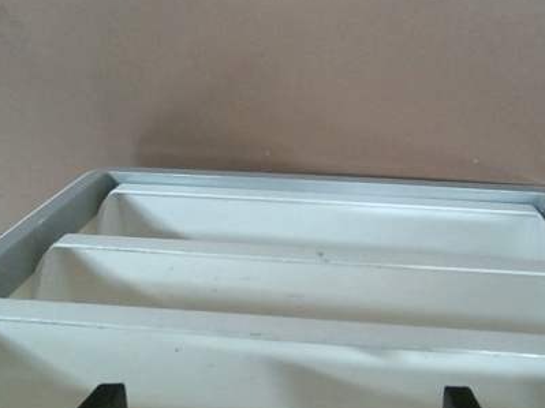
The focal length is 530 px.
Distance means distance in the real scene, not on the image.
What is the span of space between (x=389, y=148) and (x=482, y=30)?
0.081 m

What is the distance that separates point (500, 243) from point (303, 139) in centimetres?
12.9

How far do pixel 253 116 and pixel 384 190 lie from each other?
0.292ft

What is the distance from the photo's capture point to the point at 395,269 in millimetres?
236

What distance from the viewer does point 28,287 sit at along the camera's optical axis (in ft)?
0.819

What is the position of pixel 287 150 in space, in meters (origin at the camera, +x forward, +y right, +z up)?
(0.322, 0.010, 0.032)

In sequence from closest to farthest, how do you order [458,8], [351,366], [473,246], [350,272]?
[351,366] < [350,272] < [458,8] < [473,246]

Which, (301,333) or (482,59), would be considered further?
(482,59)

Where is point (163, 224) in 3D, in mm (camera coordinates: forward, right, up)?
(324, -65, -12)

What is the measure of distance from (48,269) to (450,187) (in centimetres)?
21.3

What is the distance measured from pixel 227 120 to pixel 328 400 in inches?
7.40

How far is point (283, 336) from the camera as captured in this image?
0.603ft

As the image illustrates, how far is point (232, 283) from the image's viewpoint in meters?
0.253

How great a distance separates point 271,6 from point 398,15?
0.069 meters

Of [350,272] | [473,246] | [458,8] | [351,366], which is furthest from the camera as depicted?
[473,246]

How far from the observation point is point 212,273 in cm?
25.3

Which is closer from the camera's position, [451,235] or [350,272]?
[350,272]

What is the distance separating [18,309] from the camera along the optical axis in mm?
199

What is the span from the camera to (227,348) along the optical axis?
0.185 meters

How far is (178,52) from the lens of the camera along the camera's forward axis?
12.30 inches

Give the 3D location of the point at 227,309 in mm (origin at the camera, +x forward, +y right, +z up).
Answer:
(255, -21, -50)

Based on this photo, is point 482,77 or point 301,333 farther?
point 482,77

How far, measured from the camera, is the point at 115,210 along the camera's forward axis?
1.046 feet
